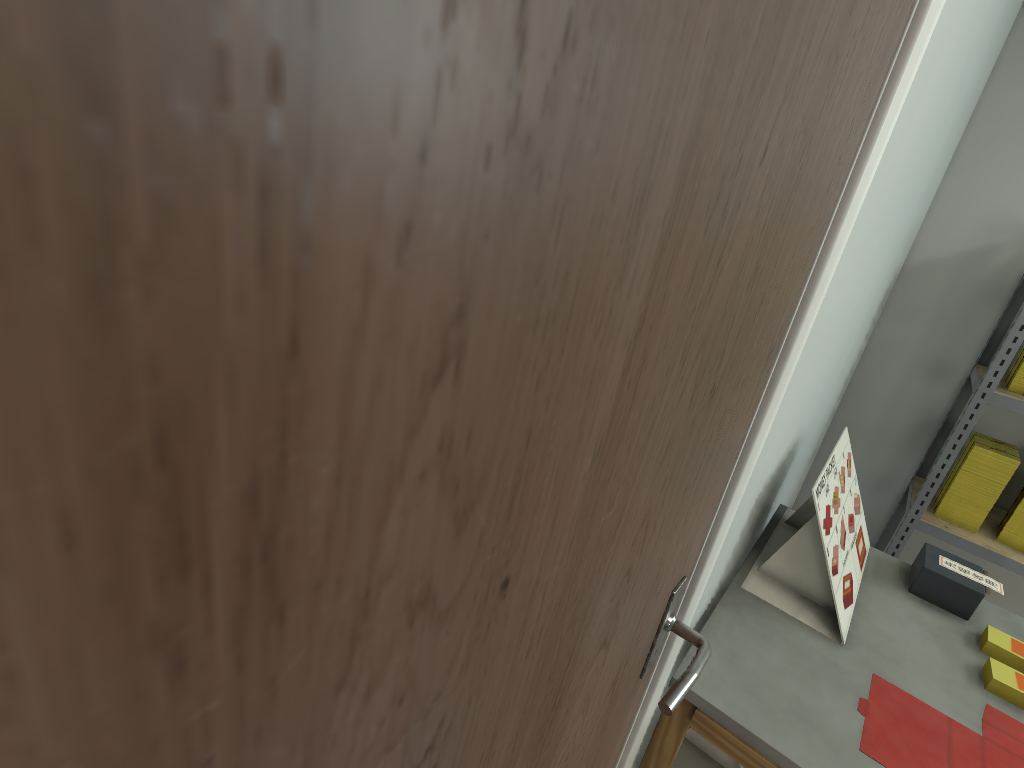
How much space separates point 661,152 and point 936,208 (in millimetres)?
2439

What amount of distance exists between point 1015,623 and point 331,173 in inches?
63.79

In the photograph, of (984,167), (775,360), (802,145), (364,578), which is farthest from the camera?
(984,167)

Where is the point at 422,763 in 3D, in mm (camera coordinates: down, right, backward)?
(178, -42, -255)

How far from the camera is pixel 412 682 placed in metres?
0.22

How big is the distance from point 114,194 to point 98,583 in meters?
0.07

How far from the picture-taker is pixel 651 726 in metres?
1.11

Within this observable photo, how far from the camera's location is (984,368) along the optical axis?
2004 millimetres

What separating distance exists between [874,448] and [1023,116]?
1.29 m

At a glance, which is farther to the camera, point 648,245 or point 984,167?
point 984,167

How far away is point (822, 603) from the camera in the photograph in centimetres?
109.4

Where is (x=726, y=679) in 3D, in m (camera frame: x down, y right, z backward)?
(0.485, 0.352, -0.894)

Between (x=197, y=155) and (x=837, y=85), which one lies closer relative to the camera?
(x=197, y=155)

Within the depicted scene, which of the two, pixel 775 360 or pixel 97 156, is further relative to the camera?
pixel 775 360

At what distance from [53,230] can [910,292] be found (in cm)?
264.1

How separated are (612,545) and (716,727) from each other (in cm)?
68.1

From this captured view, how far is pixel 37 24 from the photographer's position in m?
0.07

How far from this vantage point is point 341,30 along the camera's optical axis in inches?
3.88

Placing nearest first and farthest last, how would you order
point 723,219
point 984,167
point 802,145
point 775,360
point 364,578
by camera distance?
point 364,578 < point 723,219 < point 802,145 < point 775,360 < point 984,167

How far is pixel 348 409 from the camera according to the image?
135mm

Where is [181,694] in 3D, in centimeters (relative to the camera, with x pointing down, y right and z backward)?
(7.2, -7.7, -12.7)

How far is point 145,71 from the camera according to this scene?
7.9cm

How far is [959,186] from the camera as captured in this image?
6.496 ft
